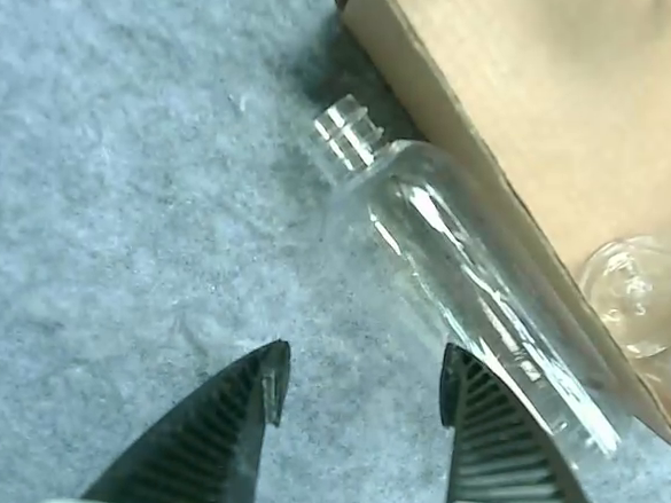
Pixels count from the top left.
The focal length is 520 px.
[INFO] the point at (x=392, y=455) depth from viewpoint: 16.4 cm.
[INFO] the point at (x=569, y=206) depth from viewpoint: 15.1 cm.
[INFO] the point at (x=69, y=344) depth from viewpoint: 15.0 cm.
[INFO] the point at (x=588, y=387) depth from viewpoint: 16.3 cm.
